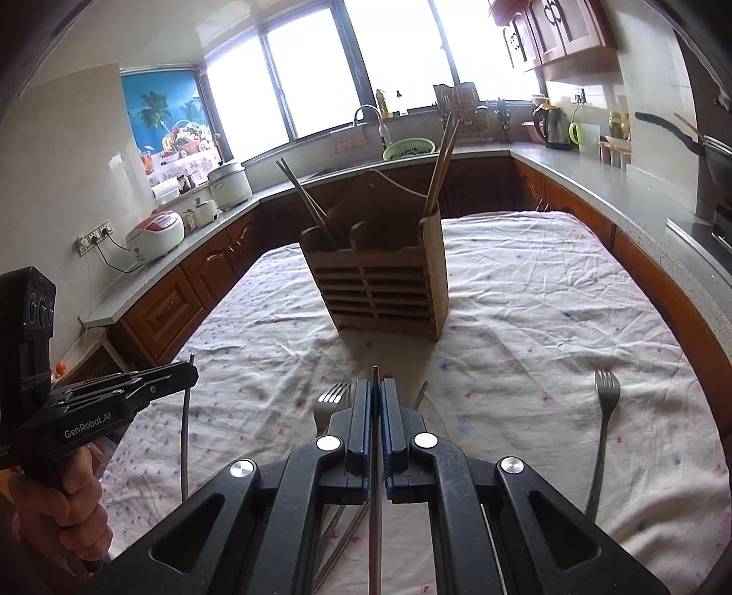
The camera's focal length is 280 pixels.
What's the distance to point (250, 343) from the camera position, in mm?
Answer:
That's 408 millimetres.
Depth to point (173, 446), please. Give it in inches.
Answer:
Its depth is about 10.6 inches.
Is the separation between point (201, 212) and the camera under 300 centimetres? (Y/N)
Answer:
Y
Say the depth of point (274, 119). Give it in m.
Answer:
Looks like 1.829 metres.
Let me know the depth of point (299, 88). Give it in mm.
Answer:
1647 millimetres, roughly.
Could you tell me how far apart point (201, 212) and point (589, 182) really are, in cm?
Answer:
About 177.8 centimetres, straight-line.
